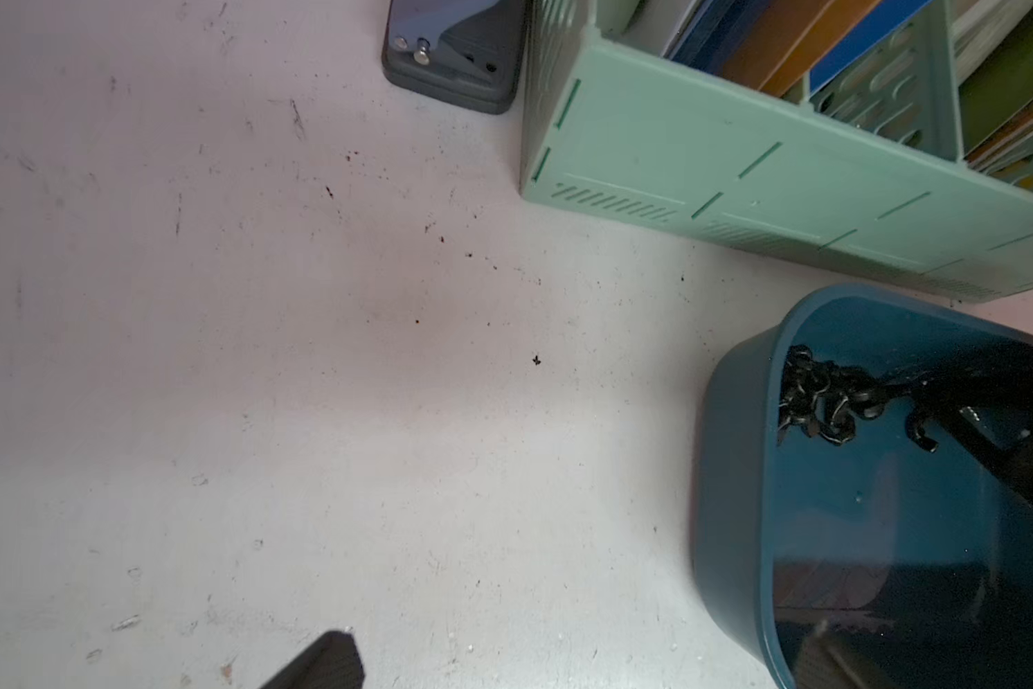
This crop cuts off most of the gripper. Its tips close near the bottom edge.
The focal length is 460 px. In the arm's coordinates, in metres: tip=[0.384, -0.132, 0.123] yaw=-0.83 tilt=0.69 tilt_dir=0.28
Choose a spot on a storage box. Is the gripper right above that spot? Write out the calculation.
Storage box: at (729, 507)
Going straight down, the gripper lands at: (489, 561)
Error right in the image: about 0.090 m
Error up in the image: about 0.022 m
Image right, in the arm's axes = (cos(yaw), sin(yaw)) = (cos(-0.83), sin(-0.83)) = (0.675, -0.738)
Image up, in the arm's axes = (-sin(yaw), cos(yaw)) = (0.738, 0.675)
Move = error right * image right + error up * image up = 0.090 * (0.675, -0.738) + 0.022 * (0.738, 0.675) = (0.077, -0.052) m
Target = tip + move = (0.384, -0.132) + (0.077, -0.052) = (0.461, -0.184) m
Distance to move = sqrt(0.077^2 + (-0.052)^2) = 0.093 m
Lined up (within 0.02 m)? 0.093 >= 0.02, so no
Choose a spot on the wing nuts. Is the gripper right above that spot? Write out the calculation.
Wing nuts: at (815, 410)
Going straight down, the gripper lands at: (489, 561)
Error right in the image: about 0.174 m
Error up in the image: about 0.066 m
Image right, in the arm's axes = (cos(yaw), sin(yaw)) = (cos(-0.83), sin(-0.83)) = (0.675, -0.738)
Image up, in the arm's axes = (-sin(yaw), cos(yaw)) = (0.738, 0.675)
Move = error right * image right + error up * image up = 0.174 * (0.675, -0.738) + 0.066 * (0.738, 0.675) = (0.166, -0.084) m
Target = tip + move = (0.384, -0.132) + (0.166, -0.084) = (0.550, -0.216) m
Distance to move = sqrt(0.166^2 + (-0.084)^2) = 0.186 m
Lined up (within 0.02 m)? 0.186 >= 0.02, so no
